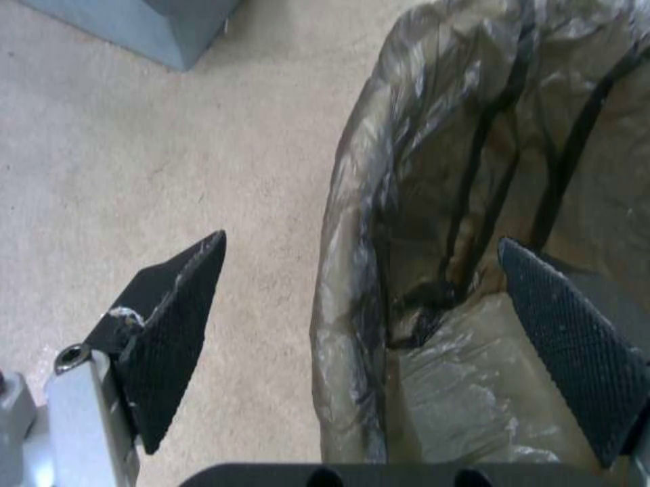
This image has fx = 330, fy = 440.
what is distance of the bagged wall at pixel 353,291 to the camera
[a] 0.279m [b] 0.164m [c] 0.096m
c
What is the depth value of the point at 516,339?
[a] 0.697m [b] 0.479m [c] 0.330m [d] 0.227m
c
Guess how far the point at 214,355 is from the lens.
[a] 0.117m [b] 0.203m [c] 0.352m [d] 0.068m
c
What's the length of the vector from the bagged wall at pixel 353,291 to the point at 214,355?
[a] 0.149m [b] 0.075m [c] 0.295m [d] 0.586m
c
